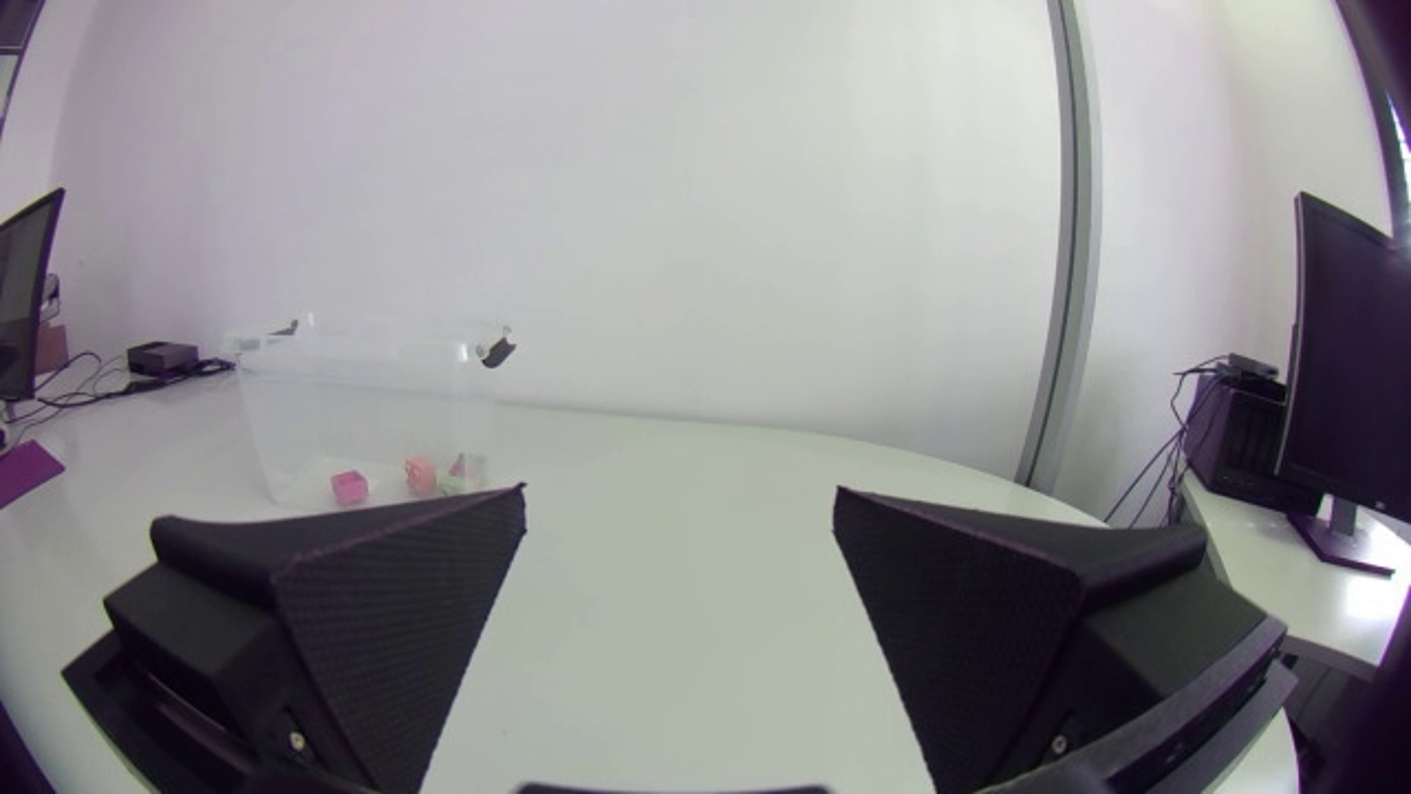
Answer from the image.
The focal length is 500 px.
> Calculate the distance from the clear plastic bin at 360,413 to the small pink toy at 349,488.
roughly 8.7 cm
